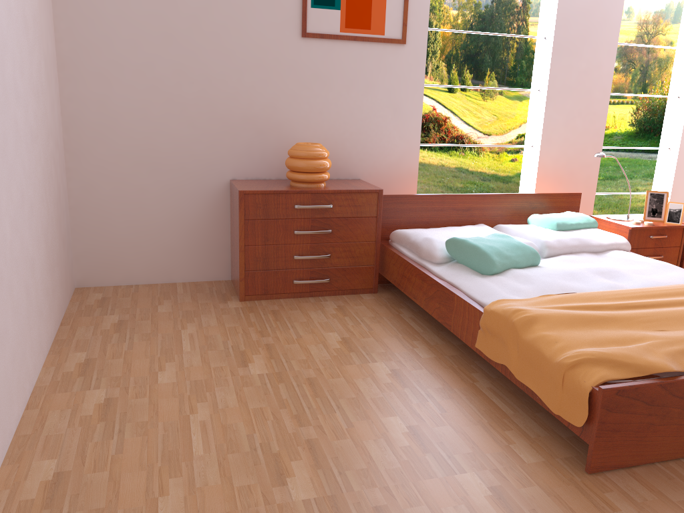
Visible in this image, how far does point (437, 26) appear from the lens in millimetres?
5751

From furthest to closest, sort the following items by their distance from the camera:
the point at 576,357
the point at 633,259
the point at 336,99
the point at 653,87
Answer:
the point at 653,87 → the point at 336,99 → the point at 633,259 → the point at 576,357

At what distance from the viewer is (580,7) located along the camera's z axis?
386 centimetres

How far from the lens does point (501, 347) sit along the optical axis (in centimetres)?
230

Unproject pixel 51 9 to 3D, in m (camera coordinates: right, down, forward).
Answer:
(-1.47, -1.25, 2.98)

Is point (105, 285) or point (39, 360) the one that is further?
point (105, 285)

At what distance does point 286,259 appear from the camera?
130 inches

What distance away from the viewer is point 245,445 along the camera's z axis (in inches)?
76.3

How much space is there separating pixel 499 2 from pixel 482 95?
35.1 inches

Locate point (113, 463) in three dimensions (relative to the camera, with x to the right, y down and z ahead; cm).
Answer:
(-70, 64, 182)

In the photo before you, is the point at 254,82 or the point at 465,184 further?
the point at 465,184

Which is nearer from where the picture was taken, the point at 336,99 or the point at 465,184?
the point at 336,99

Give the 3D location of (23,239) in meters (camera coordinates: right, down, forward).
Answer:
(-1.18, -0.06, 2.19)

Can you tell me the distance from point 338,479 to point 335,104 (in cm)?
239

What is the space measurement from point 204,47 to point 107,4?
52 cm

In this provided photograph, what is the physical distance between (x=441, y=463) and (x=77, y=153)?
253 centimetres

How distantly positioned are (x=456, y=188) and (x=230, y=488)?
4956 millimetres

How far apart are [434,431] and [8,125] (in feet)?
5.96

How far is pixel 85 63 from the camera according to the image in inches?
123

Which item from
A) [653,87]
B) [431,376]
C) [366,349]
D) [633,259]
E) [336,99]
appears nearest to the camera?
[431,376]

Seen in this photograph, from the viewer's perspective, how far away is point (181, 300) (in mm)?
3268

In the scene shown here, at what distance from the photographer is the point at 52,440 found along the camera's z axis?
1927 mm

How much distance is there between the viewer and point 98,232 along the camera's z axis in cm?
336
